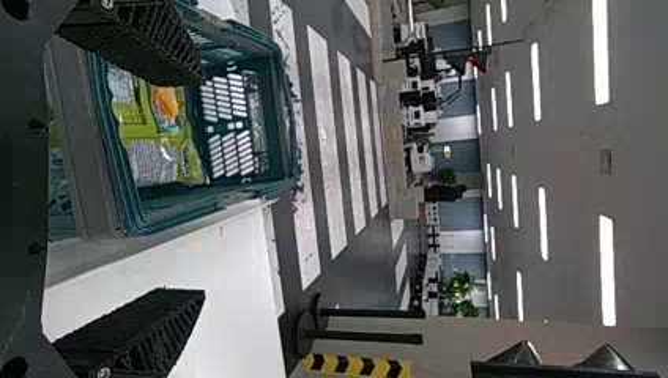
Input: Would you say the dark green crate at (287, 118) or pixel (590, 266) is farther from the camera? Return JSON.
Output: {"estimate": "pixel (590, 266)"}
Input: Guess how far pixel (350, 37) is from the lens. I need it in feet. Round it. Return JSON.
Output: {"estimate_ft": 15}
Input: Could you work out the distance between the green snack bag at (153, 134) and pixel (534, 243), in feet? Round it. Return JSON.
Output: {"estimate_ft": 24}
